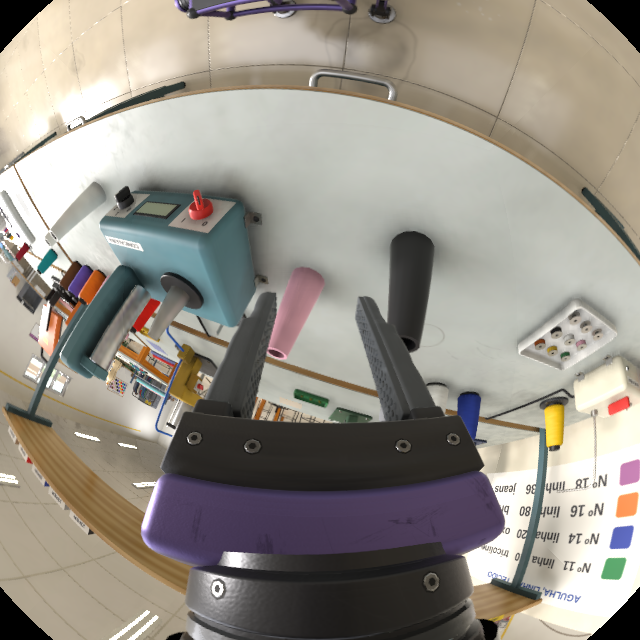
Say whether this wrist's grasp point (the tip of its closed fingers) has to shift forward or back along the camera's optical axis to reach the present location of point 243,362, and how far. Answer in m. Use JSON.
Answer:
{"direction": "back", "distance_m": 0.072}

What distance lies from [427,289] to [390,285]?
3.5 cm

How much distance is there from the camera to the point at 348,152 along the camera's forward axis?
19.2cm

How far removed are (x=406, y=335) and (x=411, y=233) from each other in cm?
12.0

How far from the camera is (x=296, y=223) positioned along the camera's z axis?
28.1 centimetres

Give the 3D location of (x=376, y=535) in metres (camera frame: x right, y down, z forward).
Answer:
(0.011, 0.041, 0.035)

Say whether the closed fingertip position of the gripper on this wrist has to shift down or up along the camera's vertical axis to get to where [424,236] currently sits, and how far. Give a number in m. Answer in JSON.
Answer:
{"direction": "up", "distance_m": 0.078}

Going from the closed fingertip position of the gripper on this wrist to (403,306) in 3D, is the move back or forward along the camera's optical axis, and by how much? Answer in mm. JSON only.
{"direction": "forward", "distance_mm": 32}

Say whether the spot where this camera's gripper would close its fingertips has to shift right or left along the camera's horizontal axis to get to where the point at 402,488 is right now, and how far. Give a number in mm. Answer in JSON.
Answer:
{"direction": "right", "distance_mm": 20}

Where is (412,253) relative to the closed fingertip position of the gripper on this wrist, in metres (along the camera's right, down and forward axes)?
(0.092, -0.055, 0.058)

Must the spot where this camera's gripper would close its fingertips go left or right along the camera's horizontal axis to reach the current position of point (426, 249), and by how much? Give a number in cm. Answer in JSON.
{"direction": "right", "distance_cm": 11.0}

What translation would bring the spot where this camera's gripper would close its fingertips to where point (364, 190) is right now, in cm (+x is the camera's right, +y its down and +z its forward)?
(4.6, -11.7, 5.3)

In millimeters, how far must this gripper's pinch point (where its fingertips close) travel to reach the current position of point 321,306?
240

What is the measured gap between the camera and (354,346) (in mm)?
487

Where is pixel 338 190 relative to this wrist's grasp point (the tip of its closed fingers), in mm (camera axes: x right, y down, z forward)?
(21, -121, 62)

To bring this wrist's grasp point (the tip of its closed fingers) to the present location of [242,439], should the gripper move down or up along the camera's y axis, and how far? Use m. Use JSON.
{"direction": "down", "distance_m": 0.039}

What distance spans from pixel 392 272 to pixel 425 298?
0.141ft

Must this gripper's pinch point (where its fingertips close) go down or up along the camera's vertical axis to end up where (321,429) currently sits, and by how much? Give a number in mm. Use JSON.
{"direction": "down", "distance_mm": 38}

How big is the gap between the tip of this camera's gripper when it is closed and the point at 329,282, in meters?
0.191

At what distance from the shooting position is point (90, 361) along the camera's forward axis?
23.2 centimetres
